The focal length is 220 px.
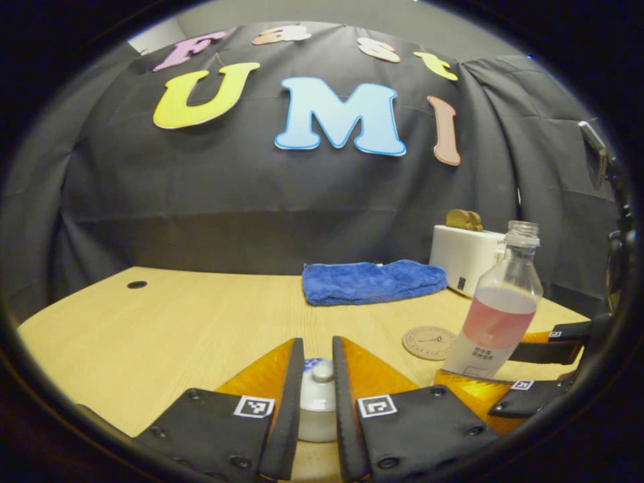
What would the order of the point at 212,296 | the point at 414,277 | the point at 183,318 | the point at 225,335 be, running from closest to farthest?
the point at 225,335 < the point at 183,318 < the point at 212,296 < the point at 414,277

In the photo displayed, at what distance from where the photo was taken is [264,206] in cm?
54.9

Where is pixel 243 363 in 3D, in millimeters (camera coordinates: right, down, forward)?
(-92, 163, 204)

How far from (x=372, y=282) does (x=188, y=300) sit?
0.399 m

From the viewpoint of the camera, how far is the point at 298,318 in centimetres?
33.7

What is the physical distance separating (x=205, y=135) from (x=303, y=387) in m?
0.699

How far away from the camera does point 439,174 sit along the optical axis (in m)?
0.588

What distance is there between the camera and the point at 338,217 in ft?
1.877

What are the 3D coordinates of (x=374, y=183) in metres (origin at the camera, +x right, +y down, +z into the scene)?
(0.148, -0.186, 0.571)

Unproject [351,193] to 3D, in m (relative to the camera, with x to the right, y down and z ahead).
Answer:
(0.080, -0.149, 0.568)

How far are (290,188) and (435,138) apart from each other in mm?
524

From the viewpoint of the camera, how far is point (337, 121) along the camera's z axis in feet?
1.769

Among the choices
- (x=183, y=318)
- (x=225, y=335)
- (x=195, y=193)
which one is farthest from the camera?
(x=195, y=193)

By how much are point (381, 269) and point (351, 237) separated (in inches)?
5.07

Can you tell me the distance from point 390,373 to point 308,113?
2.218 ft

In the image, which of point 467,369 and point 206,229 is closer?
point 467,369

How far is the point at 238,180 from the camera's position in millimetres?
533

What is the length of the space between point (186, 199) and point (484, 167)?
1036 mm

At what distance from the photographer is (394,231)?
59.3 cm

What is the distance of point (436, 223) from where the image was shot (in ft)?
1.983

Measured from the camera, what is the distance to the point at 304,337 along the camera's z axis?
0.908 feet

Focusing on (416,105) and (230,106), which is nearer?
(230,106)

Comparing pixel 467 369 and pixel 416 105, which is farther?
pixel 416 105
